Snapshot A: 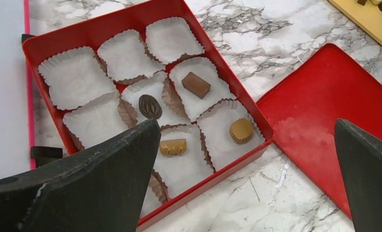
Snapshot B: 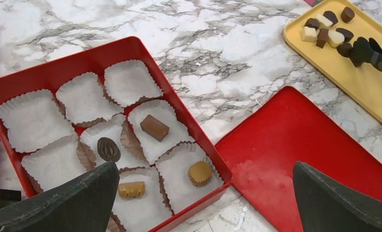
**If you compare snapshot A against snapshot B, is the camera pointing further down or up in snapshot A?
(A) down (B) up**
A

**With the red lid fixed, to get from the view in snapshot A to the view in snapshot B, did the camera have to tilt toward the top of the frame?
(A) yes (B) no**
A

